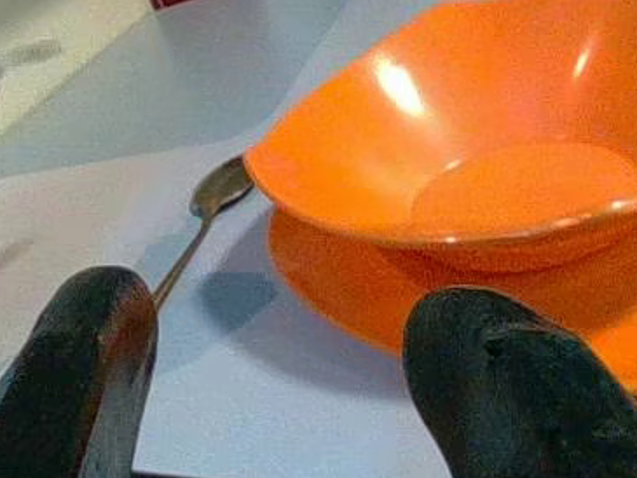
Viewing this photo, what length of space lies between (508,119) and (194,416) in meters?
0.190

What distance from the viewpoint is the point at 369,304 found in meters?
0.266

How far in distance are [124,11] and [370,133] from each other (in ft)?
2.099

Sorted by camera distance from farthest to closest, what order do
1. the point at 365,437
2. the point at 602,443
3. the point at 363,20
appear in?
the point at 363,20, the point at 365,437, the point at 602,443

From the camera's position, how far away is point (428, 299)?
0.101 m

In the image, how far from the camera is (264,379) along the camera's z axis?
0.857 feet

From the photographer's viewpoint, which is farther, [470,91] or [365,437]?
[470,91]

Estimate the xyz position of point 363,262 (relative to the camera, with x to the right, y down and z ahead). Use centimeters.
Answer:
(1.7, 1.0, 28.8)

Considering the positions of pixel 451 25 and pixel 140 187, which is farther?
pixel 140 187

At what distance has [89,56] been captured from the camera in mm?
804

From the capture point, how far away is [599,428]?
0.066m

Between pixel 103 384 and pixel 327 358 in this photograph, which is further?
pixel 327 358

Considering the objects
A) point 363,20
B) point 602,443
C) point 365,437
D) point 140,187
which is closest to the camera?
point 602,443

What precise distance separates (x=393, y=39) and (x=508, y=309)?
0.896 feet

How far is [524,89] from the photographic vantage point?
1.073 ft

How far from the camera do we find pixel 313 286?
0.905 ft

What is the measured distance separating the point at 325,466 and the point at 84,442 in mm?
170

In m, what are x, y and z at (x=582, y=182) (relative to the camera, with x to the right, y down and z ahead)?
(0.102, -0.022, 0.294)

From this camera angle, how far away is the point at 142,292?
0.096 metres

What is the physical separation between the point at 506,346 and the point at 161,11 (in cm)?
86.7

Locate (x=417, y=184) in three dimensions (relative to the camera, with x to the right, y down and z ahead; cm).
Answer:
(4.3, -2.4, 32.5)

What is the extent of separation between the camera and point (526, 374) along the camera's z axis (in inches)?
2.88

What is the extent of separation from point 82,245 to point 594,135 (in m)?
0.273
